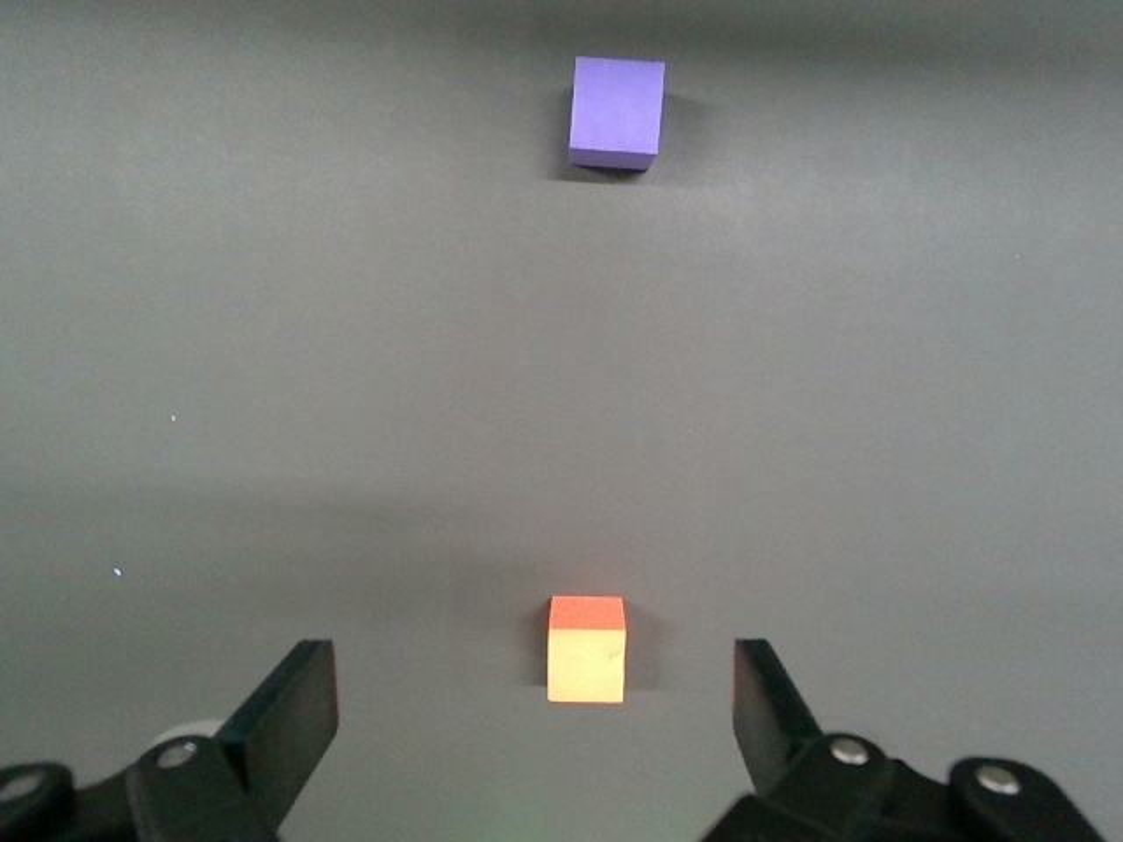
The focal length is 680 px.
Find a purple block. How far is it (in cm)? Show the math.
Position in the image: (616, 111)
Edge pixels: (570, 112), (663, 117)
Apparent span = sqrt((663 - 570)^2 + (117 - 112)^2) = 93 px
Actual span: about 6.4 cm
Depth = focal length * actual span / apparent span = 680 * 6.4 / 93 = 46.8 cm
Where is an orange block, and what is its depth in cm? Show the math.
Position in the image: (586, 649)
Edge pixels: (586, 597), (586, 704)
Apparent span = 704 - 597 = 107 px
Actual span: about 8.4 cm
Depth = focal length * actual span / apparent span = 680 * 8.4 / 107 = 53.4 cm
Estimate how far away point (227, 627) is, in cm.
59.4
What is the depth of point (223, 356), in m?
0.556
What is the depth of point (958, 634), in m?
0.580
